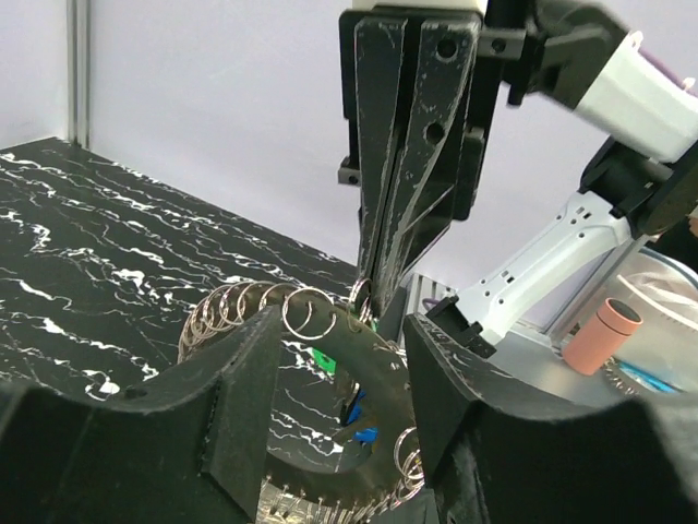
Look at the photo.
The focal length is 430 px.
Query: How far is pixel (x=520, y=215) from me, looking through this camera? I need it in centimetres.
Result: I'd say 75.8 cm.
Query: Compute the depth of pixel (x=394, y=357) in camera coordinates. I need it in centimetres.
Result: It's about 17.4 cm away.
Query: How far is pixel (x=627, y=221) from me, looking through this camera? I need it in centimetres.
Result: The depth is 43.6 cm.
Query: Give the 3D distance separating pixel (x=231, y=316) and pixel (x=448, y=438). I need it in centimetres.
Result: Estimated: 14.2 cm.
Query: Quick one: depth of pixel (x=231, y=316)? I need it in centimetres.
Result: I'd say 19.9 cm.
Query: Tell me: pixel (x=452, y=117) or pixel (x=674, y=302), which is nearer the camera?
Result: Pixel (x=452, y=117).
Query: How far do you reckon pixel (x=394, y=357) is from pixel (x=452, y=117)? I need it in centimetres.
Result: 10.2 cm
